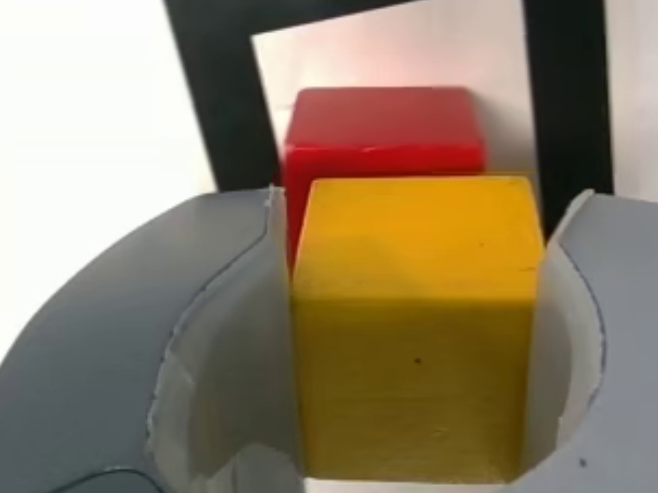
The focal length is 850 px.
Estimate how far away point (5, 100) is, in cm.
21.0
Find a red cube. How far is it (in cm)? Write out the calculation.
Location: (348, 131)
Edges: (282, 176), (485, 158)
Apparent size = √((485 − 282)² + (176 − 158)²) = 204 px
Physical size ≈ 4.1 cm
Depth = focal length × physical size / apparent size = 850 × 4.1 / 204 = 17.1 cm
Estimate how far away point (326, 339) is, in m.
0.125
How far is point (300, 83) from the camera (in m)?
0.203
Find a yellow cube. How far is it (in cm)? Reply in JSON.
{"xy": [420, 381], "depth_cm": 12.5}
